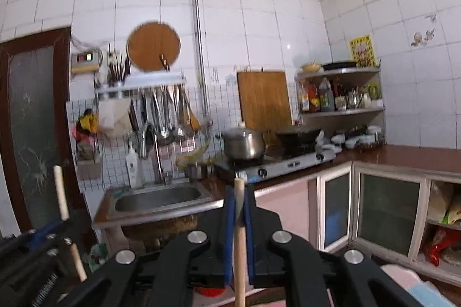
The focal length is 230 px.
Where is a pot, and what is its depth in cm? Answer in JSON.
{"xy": [244, 144], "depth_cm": 128.6}
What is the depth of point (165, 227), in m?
1.00
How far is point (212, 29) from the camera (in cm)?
162.0
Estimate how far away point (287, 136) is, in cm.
146.6
